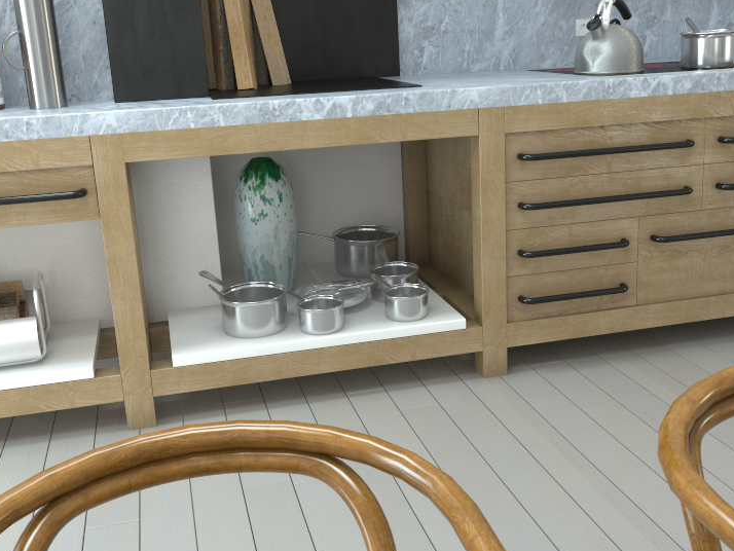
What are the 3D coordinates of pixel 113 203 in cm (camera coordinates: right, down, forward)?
(-72, -21, 264)

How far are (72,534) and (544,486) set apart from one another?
3.86 ft

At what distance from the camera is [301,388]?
3069mm

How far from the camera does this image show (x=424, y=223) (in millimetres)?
3802

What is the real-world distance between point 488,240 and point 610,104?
0.59m

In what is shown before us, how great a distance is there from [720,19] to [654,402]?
202 centimetres

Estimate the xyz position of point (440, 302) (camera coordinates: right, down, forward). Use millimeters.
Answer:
(257, 95, 3176)

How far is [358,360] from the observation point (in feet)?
9.63

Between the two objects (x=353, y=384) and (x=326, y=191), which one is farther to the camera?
(x=326, y=191)

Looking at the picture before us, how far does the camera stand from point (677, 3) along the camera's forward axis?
3.88m

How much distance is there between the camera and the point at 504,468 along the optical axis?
2.44 meters

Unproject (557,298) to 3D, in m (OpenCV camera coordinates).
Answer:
(0.63, 0.08, 3.00)

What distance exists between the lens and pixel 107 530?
225 centimetres

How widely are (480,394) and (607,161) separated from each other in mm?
870

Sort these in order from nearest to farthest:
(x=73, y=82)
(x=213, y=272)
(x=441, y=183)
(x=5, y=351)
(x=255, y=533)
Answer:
1. (x=255, y=533)
2. (x=5, y=351)
3. (x=73, y=82)
4. (x=213, y=272)
5. (x=441, y=183)

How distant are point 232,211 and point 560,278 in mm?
1373

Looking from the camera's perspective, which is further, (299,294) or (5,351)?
(299,294)

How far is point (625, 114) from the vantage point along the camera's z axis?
2.94 meters

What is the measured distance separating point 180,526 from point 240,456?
1307mm

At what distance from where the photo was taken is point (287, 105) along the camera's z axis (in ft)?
8.80

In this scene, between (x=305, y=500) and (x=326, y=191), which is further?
(x=326, y=191)

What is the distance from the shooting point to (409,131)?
110 inches

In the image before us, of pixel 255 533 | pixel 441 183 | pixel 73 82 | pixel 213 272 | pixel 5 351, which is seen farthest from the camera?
pixel 441 183
